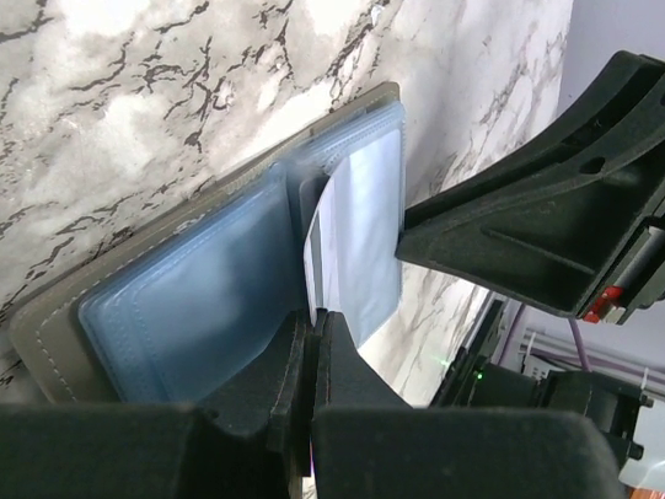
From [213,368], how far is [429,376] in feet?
0.890

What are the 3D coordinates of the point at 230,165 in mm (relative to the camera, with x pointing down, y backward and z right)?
(-23, -132, -28)

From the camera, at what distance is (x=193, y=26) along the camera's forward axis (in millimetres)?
111

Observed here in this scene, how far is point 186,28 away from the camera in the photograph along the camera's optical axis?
0.110 metres

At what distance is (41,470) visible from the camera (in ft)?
0.101

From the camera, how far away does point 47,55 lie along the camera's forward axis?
0.087 m

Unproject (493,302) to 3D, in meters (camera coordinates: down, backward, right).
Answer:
(0.058, -0.515, 0.173)

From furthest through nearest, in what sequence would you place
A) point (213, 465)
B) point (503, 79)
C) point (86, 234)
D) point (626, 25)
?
point (626, 25) > point (503, 79) > point (86, 234) > point (213, 465)

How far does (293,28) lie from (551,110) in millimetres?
451

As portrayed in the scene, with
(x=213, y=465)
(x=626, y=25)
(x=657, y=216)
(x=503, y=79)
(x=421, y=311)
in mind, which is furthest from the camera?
(x=626, y=25)

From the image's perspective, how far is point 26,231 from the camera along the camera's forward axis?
9.1 centimetres

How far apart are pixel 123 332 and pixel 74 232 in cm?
2.3

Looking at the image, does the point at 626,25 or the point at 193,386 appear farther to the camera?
the point at 626,25

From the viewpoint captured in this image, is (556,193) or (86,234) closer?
(86,234)

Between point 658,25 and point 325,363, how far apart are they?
540 millimetres

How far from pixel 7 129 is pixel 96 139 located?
0.017 metres

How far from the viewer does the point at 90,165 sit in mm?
99

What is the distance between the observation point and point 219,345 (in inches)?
5.16

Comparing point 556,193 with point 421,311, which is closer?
point 556,193

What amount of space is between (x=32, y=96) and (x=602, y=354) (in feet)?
2.763

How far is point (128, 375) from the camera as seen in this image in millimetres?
107

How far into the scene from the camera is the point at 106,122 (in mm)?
100

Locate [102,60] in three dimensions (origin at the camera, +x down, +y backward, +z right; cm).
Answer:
(-3.7, -9.6, -4.5)
